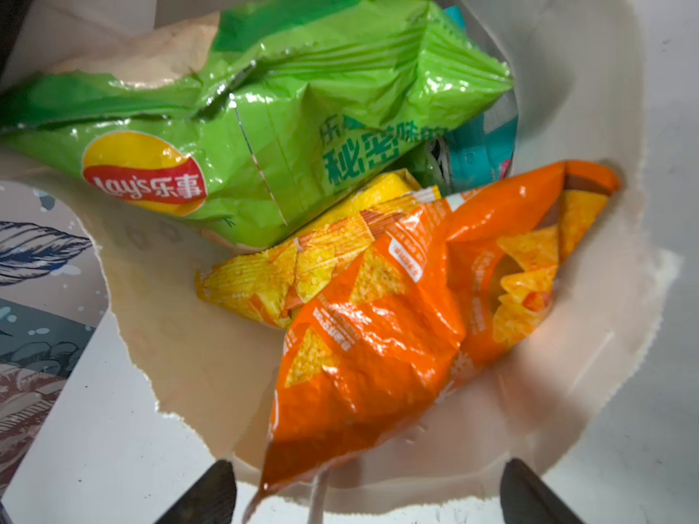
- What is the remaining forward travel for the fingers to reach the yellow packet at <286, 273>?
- That'd be 0.063 m.
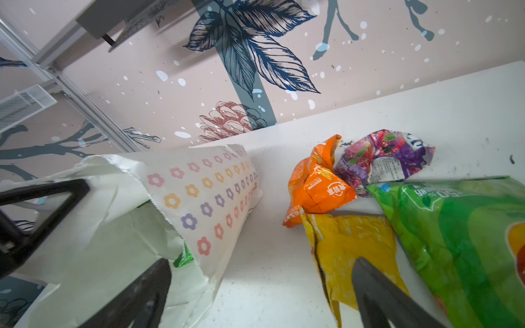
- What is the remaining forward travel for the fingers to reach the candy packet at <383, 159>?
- That'd be 0.164 m.
